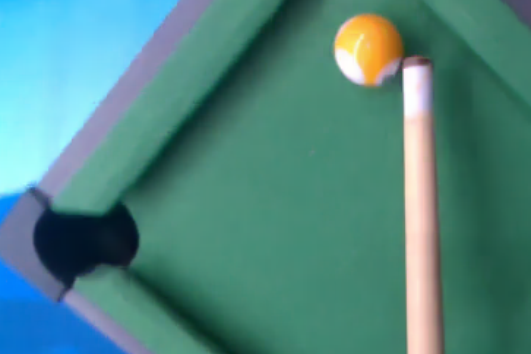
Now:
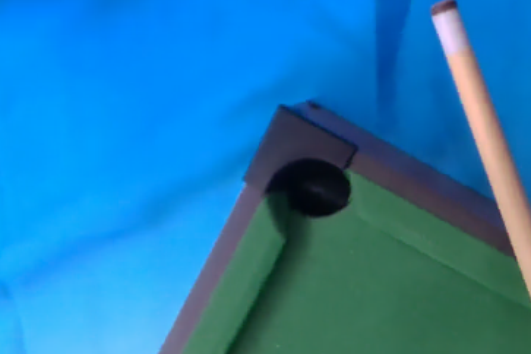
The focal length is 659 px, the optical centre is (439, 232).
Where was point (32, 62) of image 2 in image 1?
out of view
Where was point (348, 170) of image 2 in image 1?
out of view
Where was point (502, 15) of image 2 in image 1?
out of view
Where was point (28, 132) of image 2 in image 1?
out of view
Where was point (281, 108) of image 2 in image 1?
out of view
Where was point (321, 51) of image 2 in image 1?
out of view
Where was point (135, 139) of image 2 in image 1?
out of view
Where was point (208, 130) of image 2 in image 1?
out of view
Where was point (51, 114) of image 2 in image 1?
out of view
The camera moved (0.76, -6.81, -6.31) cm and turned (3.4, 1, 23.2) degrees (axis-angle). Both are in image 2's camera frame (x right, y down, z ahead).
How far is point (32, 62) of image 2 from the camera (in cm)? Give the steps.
Match in image 1: out of view, so can't triangulate
Depth by eye: about 35.6 cm
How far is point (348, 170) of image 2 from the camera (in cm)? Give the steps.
Match in image 1: out of view, so can't triangulate
Depth by eye: about 30.0 cm
